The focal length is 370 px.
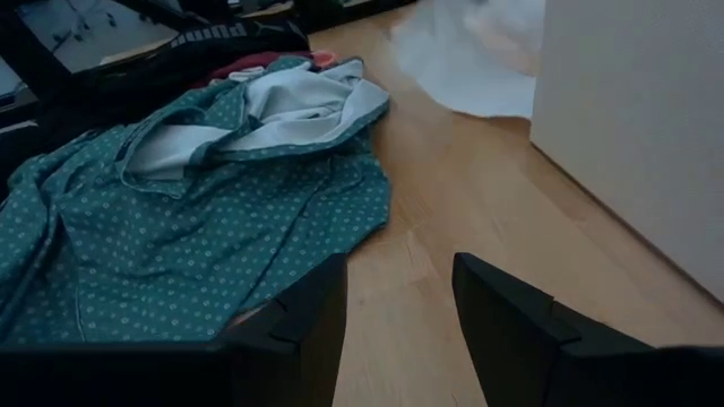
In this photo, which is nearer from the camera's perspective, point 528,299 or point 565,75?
point 528,299

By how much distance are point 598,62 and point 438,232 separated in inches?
4.81

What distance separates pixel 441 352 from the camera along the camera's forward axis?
6.92 inches

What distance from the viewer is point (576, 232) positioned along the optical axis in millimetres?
210

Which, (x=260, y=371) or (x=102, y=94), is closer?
(x=260, y=371)

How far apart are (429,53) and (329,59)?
121 mm

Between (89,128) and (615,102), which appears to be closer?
(615,102)

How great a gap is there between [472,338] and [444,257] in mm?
124

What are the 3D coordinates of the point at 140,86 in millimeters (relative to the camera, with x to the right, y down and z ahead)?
(-190, -102, 308)

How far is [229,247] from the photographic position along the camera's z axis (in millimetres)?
224

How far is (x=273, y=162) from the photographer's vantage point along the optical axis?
24.6 centimetres

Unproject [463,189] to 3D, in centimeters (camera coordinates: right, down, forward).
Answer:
(6.7, -1.2, 24.9)

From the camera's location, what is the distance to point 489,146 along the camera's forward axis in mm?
275

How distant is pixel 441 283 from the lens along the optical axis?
0.202 meters

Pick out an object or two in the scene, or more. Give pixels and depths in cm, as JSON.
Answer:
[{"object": "teal shirt", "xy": [205, 215], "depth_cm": 22.9}]

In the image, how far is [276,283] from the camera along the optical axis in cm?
21.4

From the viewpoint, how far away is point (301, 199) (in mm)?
243

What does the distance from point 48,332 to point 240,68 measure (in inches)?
9.67
